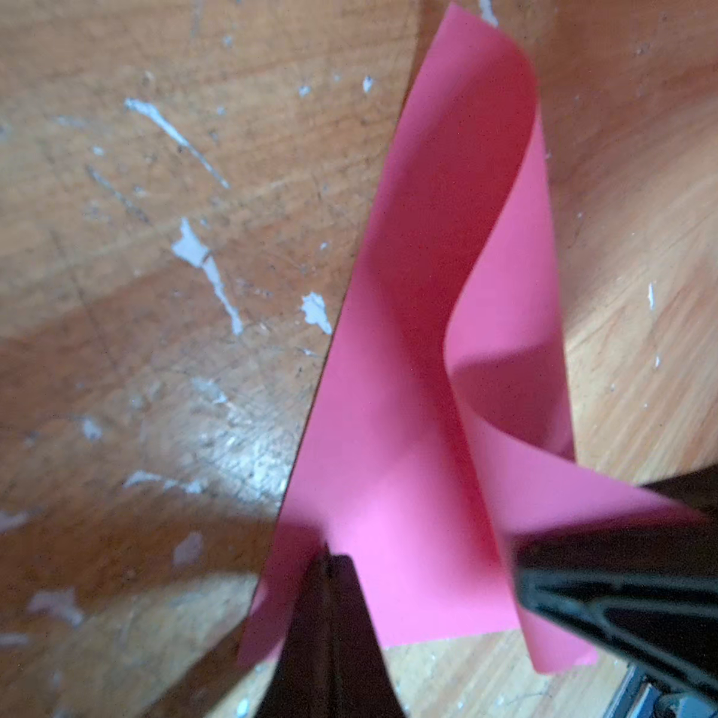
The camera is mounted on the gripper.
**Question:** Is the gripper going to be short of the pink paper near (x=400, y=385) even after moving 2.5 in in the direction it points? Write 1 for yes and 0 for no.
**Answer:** 0

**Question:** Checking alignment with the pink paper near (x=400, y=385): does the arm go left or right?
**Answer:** right

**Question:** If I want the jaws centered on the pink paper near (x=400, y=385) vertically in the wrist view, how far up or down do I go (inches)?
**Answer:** up by 1.3

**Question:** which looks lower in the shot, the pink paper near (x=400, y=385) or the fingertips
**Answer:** the fingertips

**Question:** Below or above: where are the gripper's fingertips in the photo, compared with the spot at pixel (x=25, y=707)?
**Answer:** above

